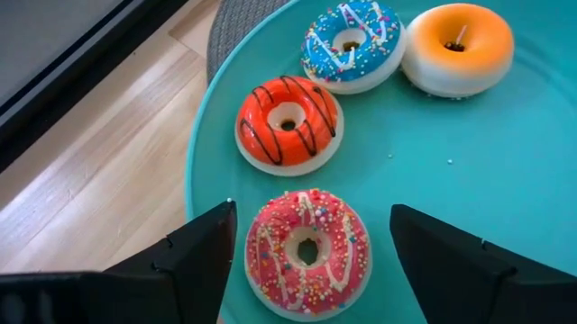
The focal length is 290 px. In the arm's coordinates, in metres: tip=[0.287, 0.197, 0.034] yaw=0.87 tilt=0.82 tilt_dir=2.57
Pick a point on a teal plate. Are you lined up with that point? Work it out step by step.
Teal plate: at (469, 162)
Spot straight below the gripper: (318, 216)
Gap right in the picture ≈ 0.067 m
Gap up in the picture ≈ 0.026 m
Picture right, in the arm's axes = (cos(yaw), sin(yaw)) = (cos(0.87), sin(0.87)) = (0.645, 0.764)
Picture up, in the arm's axes = (-sin(yaw), cos(yaw)) = (-0.764, 0.645)
Move = gap right · picture right + gap up · picture up = 0.067 · (0.645, 0.764) + 0.026 · (-0.764, 0.645) = (0.023, 0.068) m
Target = tip + move = (0.287, 0.197) + (0.023, 0.068) = (0.310, 0.265) m
Length of the move = √(0.023² + 0.068²) = 0.072 m
Lined up (within 0.02 m)? 0.072 ≥ 0.02, so no
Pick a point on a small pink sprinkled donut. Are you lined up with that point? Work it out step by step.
Small pink sprinkled donut: at (307, 254)
Spot straight below the gripper: (318, 216)
Gap right in the picture ≈ -0.005 m
Gap up in the picture ≈ -0.012 m
Picture right, in the arm's axes = (cos(yaw), sin(yaw)) = (cos(0.87), sin(0.87)) = (0.645, 0.764)
Picture up, in the arm's axes = (-sin(yaw), cos(yaw)) = (-0.764, 0.645)
Move = gap right · picture right + gap up · picture up = -0.005 · (0.645, 0.764) + (-0.012) · (-0.764, 0.645) = (0.006, -0.012) m
Target = tip + move = (0.287, 0.197) + (0.006, -0.012) = (0.293, 0.185) m
Length of the move = √(0.006² + (-0.012)²) = 0.013 m
Lined up (within 0.02 m)? 0.013 < 0.02, so yes
